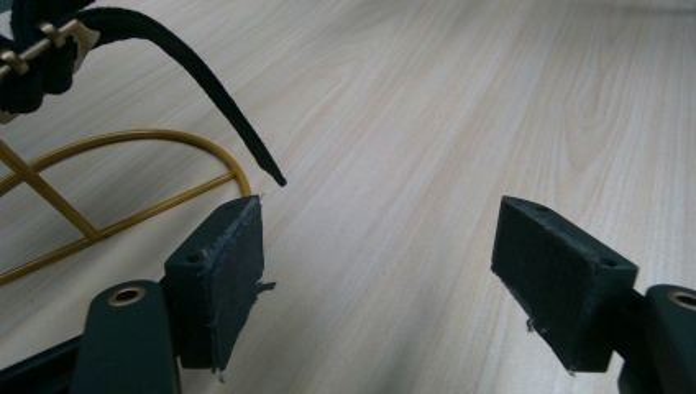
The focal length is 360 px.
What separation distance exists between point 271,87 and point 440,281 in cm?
17.8

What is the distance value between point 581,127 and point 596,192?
5.3 cm

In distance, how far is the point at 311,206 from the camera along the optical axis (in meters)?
0.19

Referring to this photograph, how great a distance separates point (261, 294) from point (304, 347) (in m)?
0.03

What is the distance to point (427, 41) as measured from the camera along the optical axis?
287 millimetres

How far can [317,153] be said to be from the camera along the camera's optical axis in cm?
21.2

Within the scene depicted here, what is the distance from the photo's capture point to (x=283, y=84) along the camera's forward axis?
257 millimetres

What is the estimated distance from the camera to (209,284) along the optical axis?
0.07m

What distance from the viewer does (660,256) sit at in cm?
16.2

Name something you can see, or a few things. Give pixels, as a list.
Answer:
- black strap (204, 77)

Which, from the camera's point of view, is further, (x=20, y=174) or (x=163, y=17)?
(x=163, y=17)

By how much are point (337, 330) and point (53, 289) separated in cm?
13.2

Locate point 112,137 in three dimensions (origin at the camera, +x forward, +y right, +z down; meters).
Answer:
(0.224, -0.150, -0.038)

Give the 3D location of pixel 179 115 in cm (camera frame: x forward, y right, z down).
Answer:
(23.9, -11.3, -5.5)

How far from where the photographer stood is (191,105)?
0.24 metres

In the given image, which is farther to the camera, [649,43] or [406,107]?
[649,43]

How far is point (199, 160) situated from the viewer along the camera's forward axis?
0.21 metres

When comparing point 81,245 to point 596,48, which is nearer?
point 81,245
